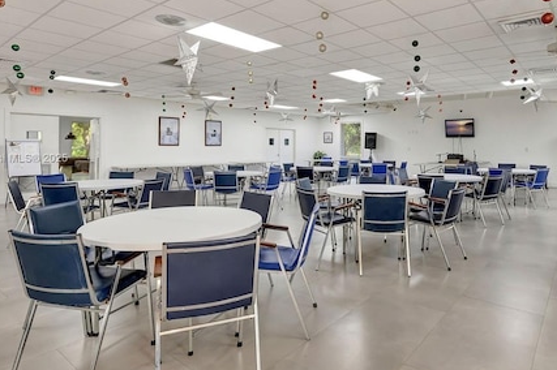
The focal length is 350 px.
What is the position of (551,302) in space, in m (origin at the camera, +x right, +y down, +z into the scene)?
(2.30, 0.99, 2.80)

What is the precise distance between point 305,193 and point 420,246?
179 cm

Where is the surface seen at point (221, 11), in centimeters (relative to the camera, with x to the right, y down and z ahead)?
(-62, -194, 386)

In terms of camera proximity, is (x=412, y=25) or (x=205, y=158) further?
(x=205, y=158)

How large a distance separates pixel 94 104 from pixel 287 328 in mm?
9917

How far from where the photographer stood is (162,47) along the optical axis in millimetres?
5420

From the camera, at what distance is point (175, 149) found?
40.0 ft

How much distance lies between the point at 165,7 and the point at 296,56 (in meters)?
2.43

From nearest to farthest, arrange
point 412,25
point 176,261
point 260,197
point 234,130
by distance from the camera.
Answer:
point 176,261, point 260,197, point 412,25, point 234,130

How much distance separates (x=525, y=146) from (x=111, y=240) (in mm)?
12690

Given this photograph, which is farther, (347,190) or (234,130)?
(234,130)

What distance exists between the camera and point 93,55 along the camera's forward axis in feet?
19.8

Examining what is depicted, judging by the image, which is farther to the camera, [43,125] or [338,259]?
[43,125]

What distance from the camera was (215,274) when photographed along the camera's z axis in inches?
74.0

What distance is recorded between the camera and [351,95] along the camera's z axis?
983cm

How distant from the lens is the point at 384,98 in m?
10.4

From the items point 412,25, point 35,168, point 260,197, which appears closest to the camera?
point 260,197

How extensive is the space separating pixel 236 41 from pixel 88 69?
3.72m

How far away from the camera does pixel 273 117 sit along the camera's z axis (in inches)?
590

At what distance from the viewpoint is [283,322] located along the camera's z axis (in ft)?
9.03

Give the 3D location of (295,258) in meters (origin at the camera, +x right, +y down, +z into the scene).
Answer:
(0.14, 0.53, 2.63)

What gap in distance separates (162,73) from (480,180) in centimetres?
638

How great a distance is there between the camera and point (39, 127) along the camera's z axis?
973 centimetres
